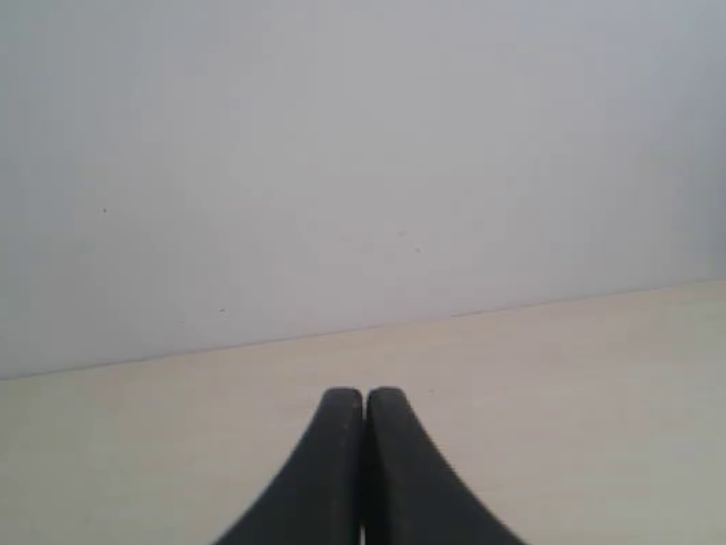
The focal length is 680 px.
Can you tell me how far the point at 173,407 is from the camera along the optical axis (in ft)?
1.965

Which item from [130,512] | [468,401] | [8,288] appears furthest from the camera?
[8,288]

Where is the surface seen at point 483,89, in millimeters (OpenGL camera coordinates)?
(104, 159, -586)

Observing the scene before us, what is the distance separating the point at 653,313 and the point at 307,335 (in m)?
0.332

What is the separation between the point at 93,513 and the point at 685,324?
51.2 cm

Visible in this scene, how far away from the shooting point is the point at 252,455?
52.0cm

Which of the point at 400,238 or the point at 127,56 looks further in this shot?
the point at 400,238

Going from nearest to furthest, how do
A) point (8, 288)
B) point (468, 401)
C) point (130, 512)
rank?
1. point (130, 512)
2. point (468, 401)
3. point (8, 288)

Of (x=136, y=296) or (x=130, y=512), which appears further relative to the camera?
(x=136, y=296)

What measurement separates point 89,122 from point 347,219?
23.7 centimetres

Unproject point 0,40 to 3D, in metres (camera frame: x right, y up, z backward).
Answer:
(-0.287, 0.183, -0.537)

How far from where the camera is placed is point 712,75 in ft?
1.963

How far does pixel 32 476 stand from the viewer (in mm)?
530

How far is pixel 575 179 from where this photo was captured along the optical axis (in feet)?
2.073

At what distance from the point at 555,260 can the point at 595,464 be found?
0.251m

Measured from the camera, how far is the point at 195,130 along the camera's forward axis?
58.3 centimetres

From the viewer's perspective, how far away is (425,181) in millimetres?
621

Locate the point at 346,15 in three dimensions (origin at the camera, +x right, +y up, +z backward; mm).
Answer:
(-13, 209, -549)

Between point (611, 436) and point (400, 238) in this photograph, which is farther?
point (400, 238)

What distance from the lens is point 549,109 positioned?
1.969 ft

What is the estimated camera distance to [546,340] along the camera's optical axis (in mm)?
625

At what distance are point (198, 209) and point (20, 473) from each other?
0.254 m

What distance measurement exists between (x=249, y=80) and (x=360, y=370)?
10.62 inches
